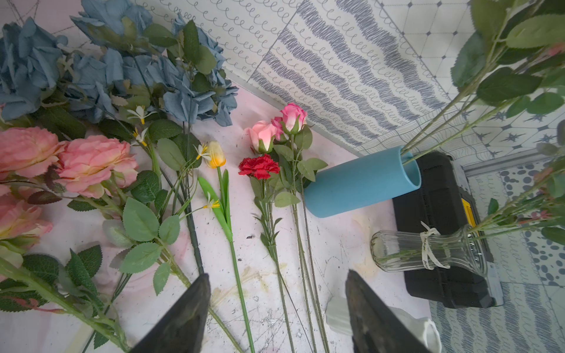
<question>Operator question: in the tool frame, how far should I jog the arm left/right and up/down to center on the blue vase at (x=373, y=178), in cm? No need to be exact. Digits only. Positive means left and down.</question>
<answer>-16, +7</answer>
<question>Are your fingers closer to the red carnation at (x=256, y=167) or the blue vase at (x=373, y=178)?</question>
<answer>red carnation</answer>
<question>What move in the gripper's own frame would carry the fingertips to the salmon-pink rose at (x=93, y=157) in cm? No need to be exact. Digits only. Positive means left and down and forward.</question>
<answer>+19, -1, +13</answer>
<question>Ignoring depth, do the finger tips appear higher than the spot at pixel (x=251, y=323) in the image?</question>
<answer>yes</answer>
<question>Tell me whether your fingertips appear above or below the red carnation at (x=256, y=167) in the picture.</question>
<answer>below</answer>
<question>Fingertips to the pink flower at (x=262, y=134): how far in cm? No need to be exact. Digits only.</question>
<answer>31</answer>
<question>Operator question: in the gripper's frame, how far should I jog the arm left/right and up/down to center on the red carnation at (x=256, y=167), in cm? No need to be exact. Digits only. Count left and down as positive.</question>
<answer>+4, +6</answer>
